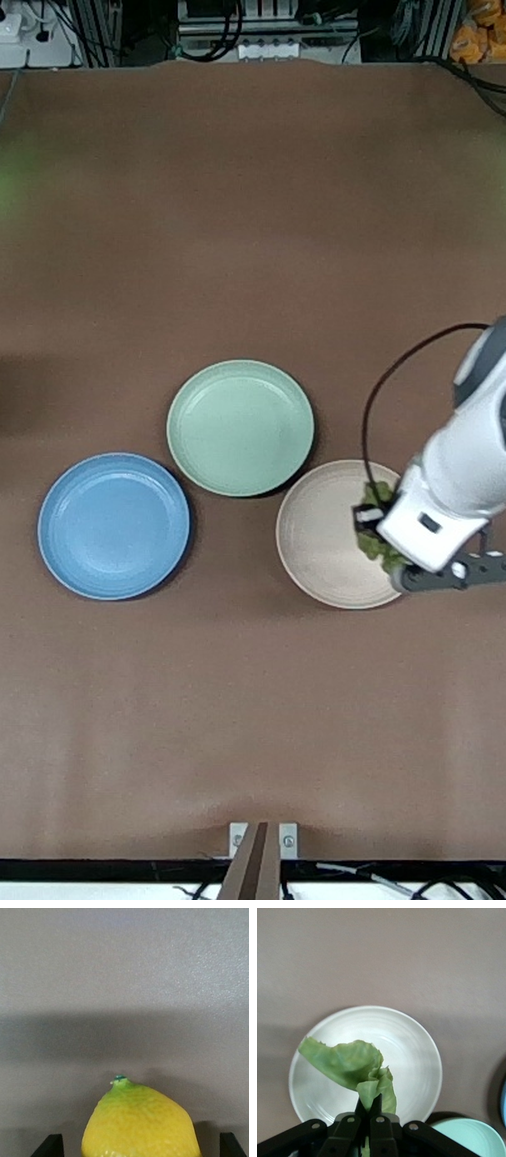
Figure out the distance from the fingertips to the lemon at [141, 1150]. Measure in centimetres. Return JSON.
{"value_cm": 5.7}
